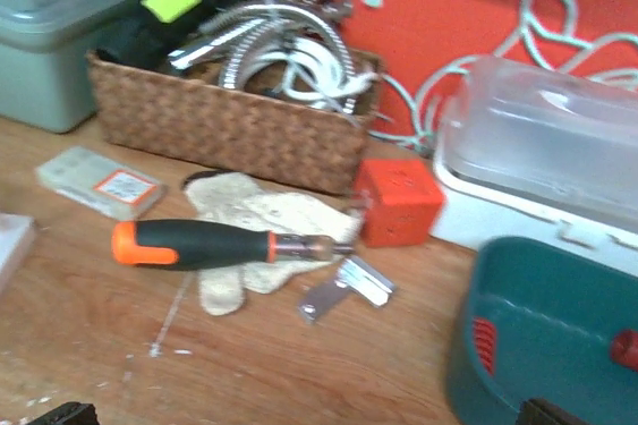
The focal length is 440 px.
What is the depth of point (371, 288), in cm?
35.5
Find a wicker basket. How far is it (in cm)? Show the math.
Position in the image: (188, 119)
Edges: (95, 97), (366, 139)
Size in the image = sqrt((366 - 95)^2 + (139 - 97)^2) = 274 px
Actual size: about 25.2 cm
Distance from the camera = focal length * actual size / size in the image = 440 * 25.2 / 274 = 40.5 cm
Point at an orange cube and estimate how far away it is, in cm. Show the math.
Position in the image: (402, 195)
Edges: (400, 160), (400, 245)
Size in the image = 245 - 160 = 85 px
Actual size: about 7.6 cm
Distance from the camera = focal length * actual size / size in the image = 440 * 7.6 / 85 = 39.3 cm
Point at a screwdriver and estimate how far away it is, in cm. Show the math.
Position in the image: (173, 244)
Edges: (112, 244), (349, 244)
Size in the image = 349 - 112 = 237 px
Actual size: about 18.4 cm
Distance from the camera = focal length * actual size / size in the image = 440 * 18.4 / 237 = 34.2 cm
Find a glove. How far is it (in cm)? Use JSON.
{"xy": [229, 198], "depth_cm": 40.4}
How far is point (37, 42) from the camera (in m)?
0.353
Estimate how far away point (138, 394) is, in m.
0.278
